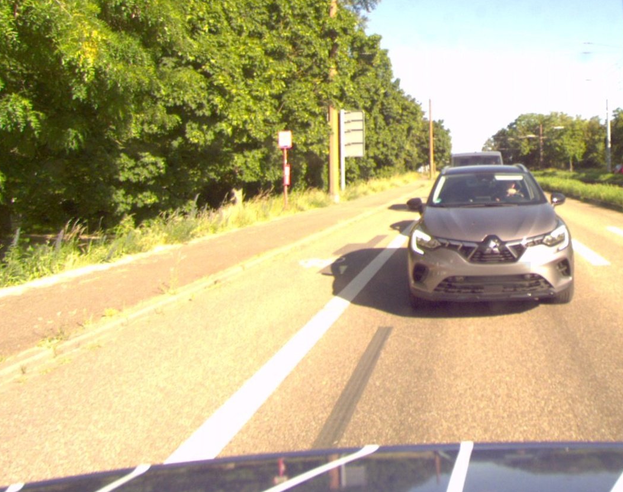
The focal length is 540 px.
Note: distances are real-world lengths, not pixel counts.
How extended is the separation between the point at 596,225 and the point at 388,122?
36081 mm

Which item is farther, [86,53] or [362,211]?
[362,211]

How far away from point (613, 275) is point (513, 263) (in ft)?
10.7

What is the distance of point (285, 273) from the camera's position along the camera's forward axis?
9.83 m

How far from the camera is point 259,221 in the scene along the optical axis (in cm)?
1796

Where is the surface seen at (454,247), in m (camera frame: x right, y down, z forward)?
(1.43, 0.04, 5.22)

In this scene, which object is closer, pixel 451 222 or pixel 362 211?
pixel 451 222

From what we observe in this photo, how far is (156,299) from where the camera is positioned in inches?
325

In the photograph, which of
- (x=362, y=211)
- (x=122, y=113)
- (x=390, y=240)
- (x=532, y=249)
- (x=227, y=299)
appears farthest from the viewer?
(x=362, y=211)

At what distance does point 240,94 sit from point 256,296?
24.5 feet

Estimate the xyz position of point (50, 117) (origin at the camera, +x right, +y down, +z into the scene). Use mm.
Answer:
(-4260, -2307, 10800)

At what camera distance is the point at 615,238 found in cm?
1054

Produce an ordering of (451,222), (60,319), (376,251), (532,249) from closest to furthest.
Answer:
(532,249) → (451,222) → (60,319) → (376,251)

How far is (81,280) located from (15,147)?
249 centimetres

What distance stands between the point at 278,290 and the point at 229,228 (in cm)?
789

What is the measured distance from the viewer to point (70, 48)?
20.4ft

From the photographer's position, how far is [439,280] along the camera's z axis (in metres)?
5.18

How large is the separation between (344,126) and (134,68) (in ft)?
76.1

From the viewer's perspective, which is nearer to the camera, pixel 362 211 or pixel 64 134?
pixel 64 134

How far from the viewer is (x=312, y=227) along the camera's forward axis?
16365mm

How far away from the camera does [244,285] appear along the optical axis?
9124 mm

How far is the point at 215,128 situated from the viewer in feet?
42.5

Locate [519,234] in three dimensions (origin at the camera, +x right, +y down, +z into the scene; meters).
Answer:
(2.11, -0.09, 5.20)
